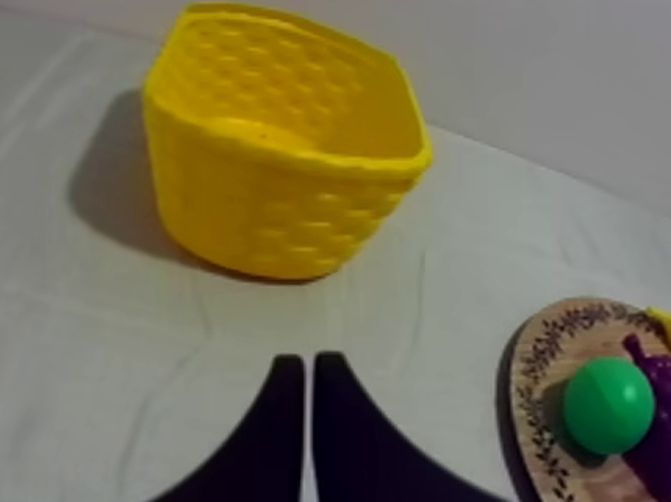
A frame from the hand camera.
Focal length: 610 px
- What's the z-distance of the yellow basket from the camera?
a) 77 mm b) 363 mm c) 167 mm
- b) 363 mm
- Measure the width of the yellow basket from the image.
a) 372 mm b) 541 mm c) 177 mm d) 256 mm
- c) 177 mm
